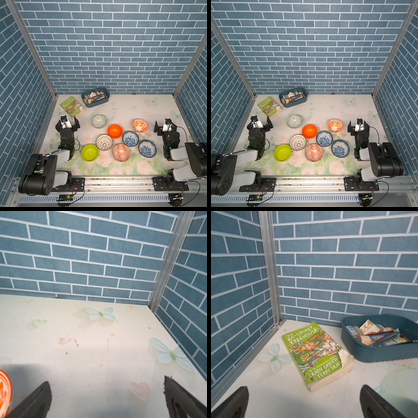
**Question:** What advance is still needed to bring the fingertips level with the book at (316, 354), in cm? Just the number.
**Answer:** 18.1

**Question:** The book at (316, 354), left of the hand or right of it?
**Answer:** right

